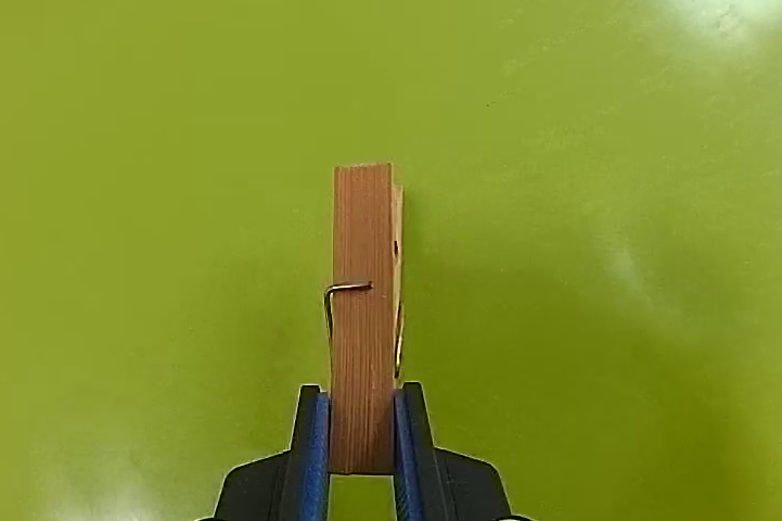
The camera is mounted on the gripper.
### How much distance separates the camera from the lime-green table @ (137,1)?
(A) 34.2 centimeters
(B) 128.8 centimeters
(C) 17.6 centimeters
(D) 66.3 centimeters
(C) 17.6 centimeters

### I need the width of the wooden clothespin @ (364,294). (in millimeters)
14 millimeters.

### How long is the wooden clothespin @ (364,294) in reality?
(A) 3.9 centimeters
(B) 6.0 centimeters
(B) 6.0 centimeters

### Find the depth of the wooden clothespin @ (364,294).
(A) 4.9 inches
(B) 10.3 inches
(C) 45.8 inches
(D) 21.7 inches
(A) 4.9 inches

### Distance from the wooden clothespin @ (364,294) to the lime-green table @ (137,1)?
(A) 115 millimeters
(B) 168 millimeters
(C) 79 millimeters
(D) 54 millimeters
(A) 115 millimeters

